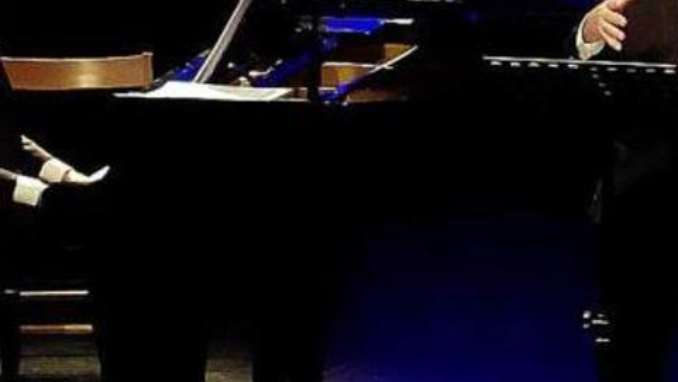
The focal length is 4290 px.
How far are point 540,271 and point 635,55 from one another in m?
5.76

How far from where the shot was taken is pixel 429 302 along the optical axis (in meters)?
14.0

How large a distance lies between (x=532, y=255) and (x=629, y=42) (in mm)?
6247

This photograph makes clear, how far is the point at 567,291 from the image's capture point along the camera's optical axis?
46.9 feet

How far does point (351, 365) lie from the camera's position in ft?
41.1

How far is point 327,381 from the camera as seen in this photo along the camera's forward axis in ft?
40.0

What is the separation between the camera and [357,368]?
40.9ft

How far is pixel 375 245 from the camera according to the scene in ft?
52.5

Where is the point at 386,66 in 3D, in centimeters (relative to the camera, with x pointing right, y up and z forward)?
(10, 26, 888)

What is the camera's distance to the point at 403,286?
14532 mm

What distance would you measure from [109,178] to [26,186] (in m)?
1.65

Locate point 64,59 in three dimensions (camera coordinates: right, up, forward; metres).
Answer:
(-0.76, 0.36, 11.84)

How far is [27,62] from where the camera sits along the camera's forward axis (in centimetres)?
1187

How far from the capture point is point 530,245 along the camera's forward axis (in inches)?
623

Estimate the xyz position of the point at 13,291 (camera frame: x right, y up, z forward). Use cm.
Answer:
(-85, -26, 1119)

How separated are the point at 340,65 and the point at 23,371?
2590 millimetres
